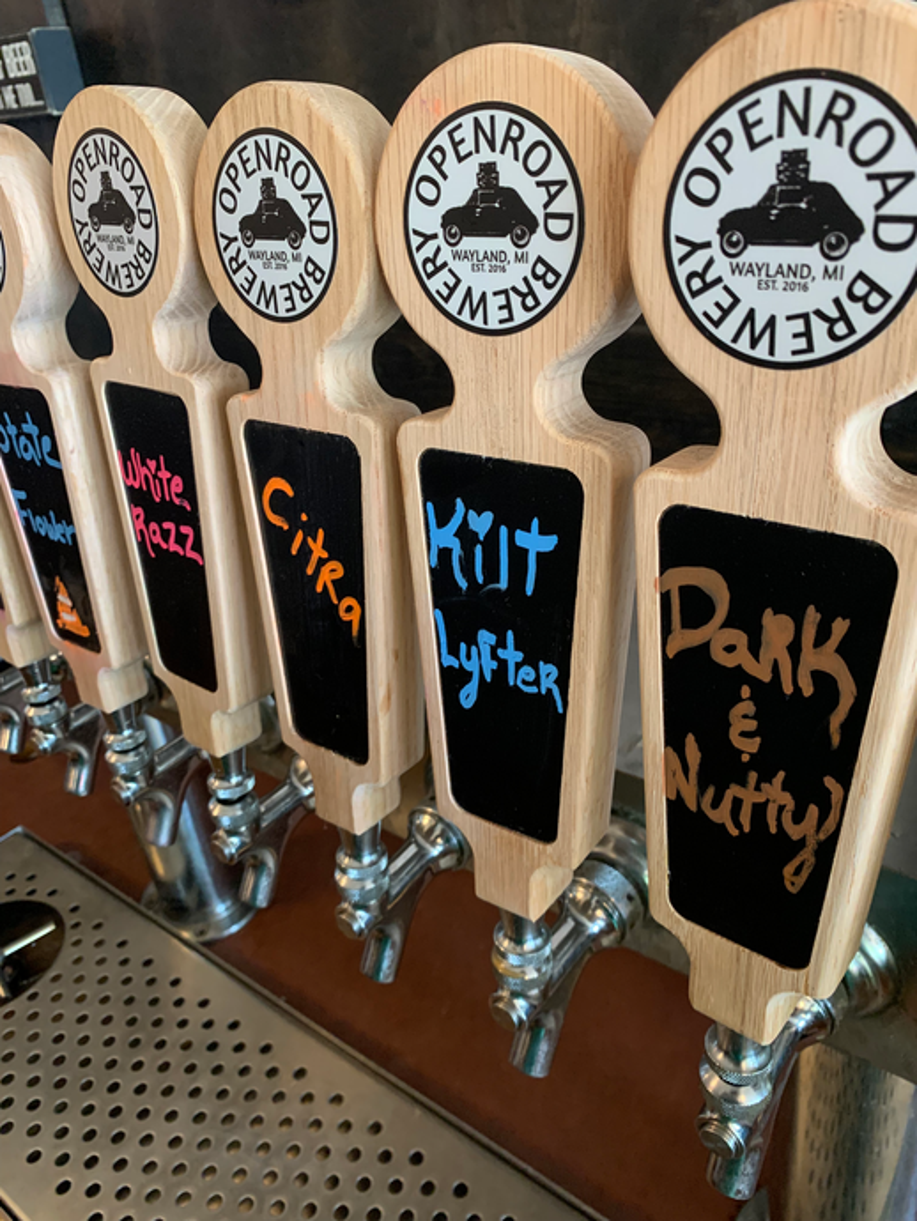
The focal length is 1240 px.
Quick check: width of the circular brewery logo at x=494, y=218 in cm? Leave out the unit. 6.0
Quick check: width of the black chalkboard label at x=763, y=717 in cm? Leave out the unit. 5.4
From the camera's point of view, which is nearer: the black chalkboard label at x=763, y=717 or the silver metal hardware at x=769, y=1067? black chalkboard label
